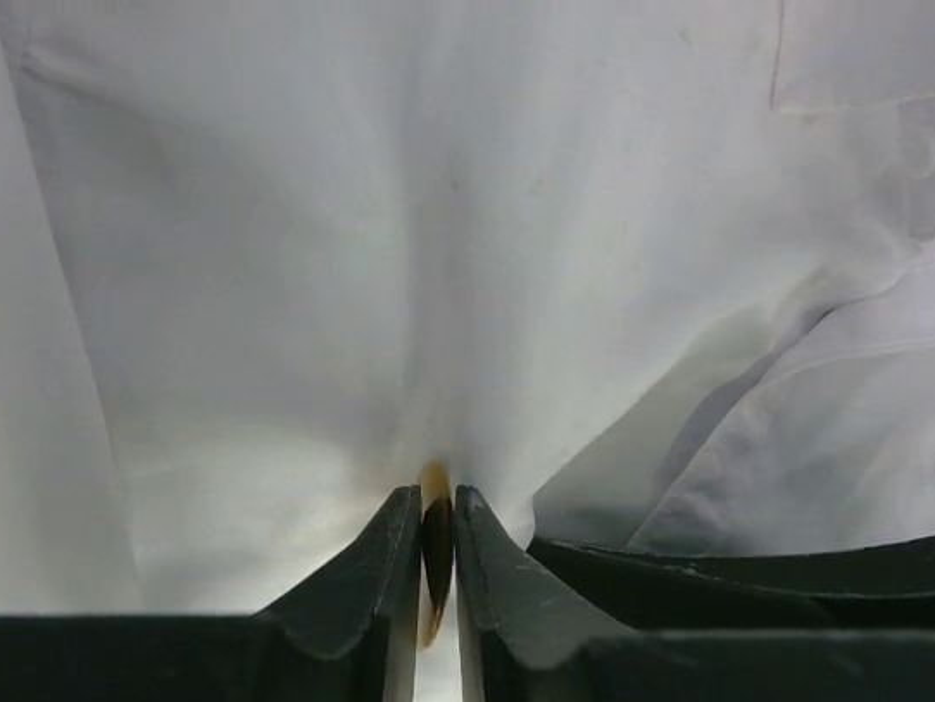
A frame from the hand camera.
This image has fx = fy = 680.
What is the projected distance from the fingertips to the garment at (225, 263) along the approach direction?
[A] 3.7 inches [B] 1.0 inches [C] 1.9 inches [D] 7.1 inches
[B] 1.0 inches
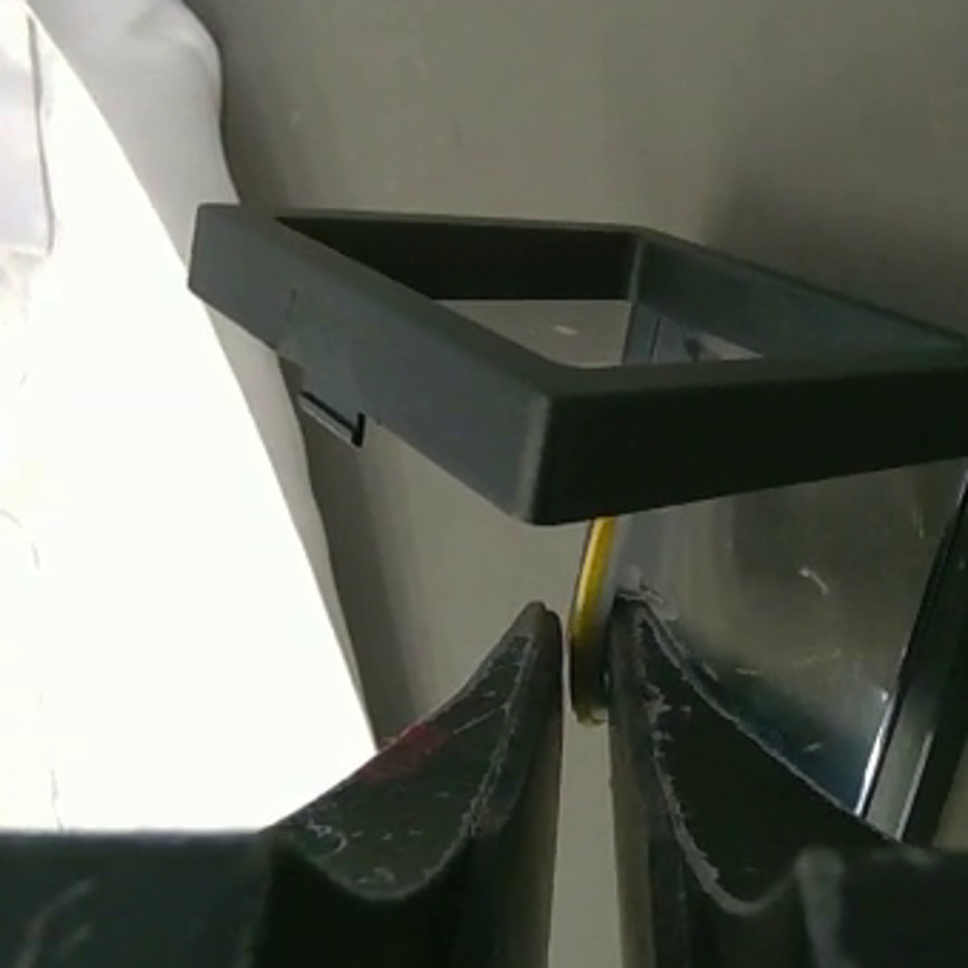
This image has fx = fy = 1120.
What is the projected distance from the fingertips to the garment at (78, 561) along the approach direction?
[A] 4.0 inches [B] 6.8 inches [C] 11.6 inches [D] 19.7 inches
[B] 6.8 inches
